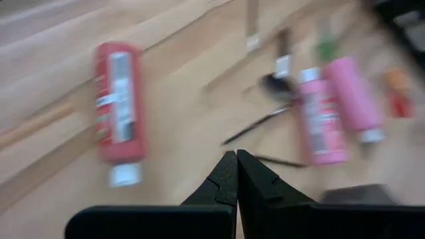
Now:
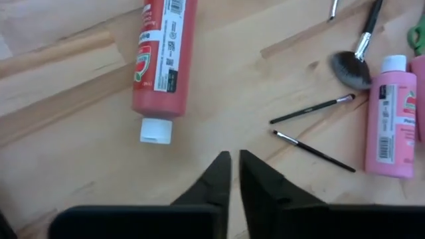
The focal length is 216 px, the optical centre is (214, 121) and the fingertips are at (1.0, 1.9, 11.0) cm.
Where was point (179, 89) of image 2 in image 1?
[138, 136]
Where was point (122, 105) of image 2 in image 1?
[90, 162]
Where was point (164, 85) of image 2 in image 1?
[125, 136]
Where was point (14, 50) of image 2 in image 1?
out of view
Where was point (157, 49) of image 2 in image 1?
[112, 109]
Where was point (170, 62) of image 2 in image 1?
[126, 116]
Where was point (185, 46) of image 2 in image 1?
[137, 100]
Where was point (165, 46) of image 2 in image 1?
[119, 105]
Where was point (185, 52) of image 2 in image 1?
[138, 105]
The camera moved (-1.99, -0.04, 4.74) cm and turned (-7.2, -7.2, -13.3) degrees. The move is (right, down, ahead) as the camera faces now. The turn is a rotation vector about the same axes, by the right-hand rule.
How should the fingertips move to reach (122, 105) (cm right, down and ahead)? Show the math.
In image 1: (90, 162)
Lens distortion: small
Corrected for the turn = (90, 162) rotated by (7.2, 7.2, 13.3) degrees = (122, 109)
Parallax in y = 109 - 105 = 4 px, too small to triangulate
Depth by eye ≈ 21.9 cm
Right of the camera = (x - centre x) * depth / focal length = (122 - 214) * 21.9 / 216 = -9.3 cm
Down from the camera = (y - centre y) * depth / focal length = (105 - 121) * 21.9 / 216 = -1.6 cm
Offset = (right, down, depth) - fingertips = (-9.3, -1.6, 21.9) - (1.0, 1.9, 11.0) = (-10.3, -3.5, 10.9) cm
Between the fingers? no
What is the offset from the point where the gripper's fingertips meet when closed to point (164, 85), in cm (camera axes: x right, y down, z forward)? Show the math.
In image 1: (125, 136)
Lens distortion: small
Corrected for the turn = (125, 136) rotated by (7.2, 7.2, 13.3) degrees = (157, 92)
Parallax in x = 157 - 164 = -7 px, too small to triangulate
Depth by eye ≈ 18.5 cm
Right of the camera = (x - centre x) * depth / focal length = (164 - 214) * 18.5 / 216 = -4.3 cm
Down from the camera = (y - centre y) * depth / focal length = (85 - 121) * 18.5 / 216 = -3.1 cm
Offset = (right, down, depth) - fingertips = (-4.3, -3.1, 18.5) - (1.0, 1.9, 11.0) = (-5.3, -5.0, 7.5) cm
Between the fingers? no
